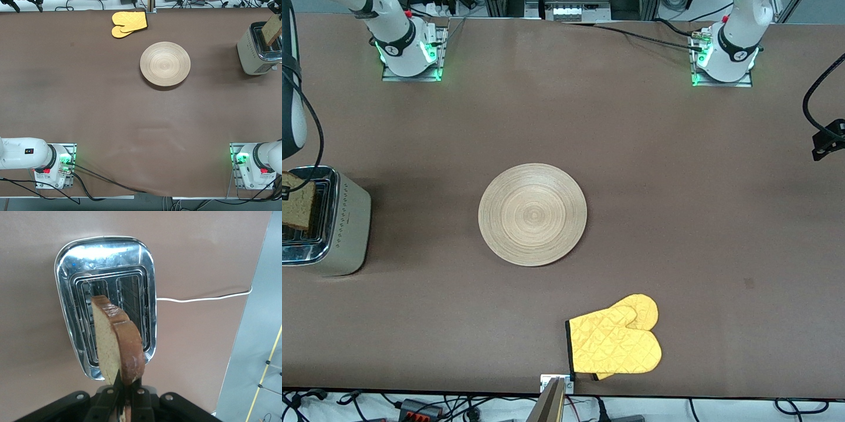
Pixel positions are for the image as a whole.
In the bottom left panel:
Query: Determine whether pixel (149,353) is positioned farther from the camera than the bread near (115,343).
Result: Yes.
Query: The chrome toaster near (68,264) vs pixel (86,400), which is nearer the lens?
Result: Pixel (86,400).
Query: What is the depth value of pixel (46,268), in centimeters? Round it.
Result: 38 cm.
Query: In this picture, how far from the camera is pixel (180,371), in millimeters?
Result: 689 mm.
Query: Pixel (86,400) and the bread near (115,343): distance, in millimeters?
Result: 49 mm.
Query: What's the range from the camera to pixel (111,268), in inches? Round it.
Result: 10 in.
